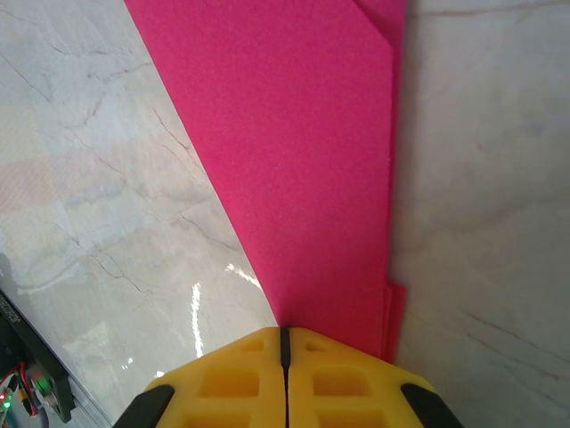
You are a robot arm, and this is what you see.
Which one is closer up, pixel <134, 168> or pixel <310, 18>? Pixel <310, 18>
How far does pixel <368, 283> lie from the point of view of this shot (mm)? 72 millimetres
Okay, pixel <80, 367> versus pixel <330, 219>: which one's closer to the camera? Pixel <330, 219>
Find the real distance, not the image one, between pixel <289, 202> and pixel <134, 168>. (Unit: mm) 64 millimetres
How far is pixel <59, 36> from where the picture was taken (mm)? 117 millimetres
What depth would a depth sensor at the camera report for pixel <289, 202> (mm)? 77 millimetres
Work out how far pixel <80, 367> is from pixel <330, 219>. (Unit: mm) 259 millimetres
